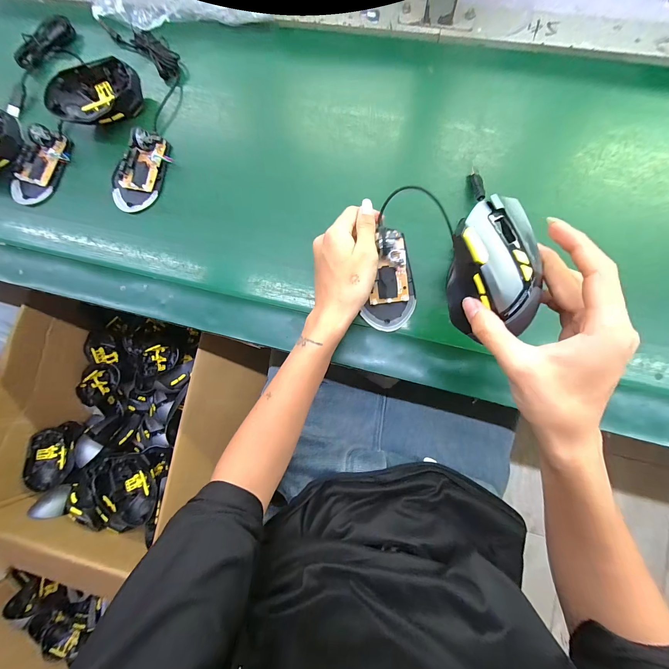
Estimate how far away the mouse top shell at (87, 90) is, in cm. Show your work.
Endpoints: (44, 105), (140, 80)
Physical size ≈ 13.6 cm
Size in pixels = √((140 - 44)² + (105 - 80)²) = 99 px
Focal length ≈ 290 px
Depth = focal length × physical size / size in pixels = 290 × 13.6 / 99 = 39.8 cm
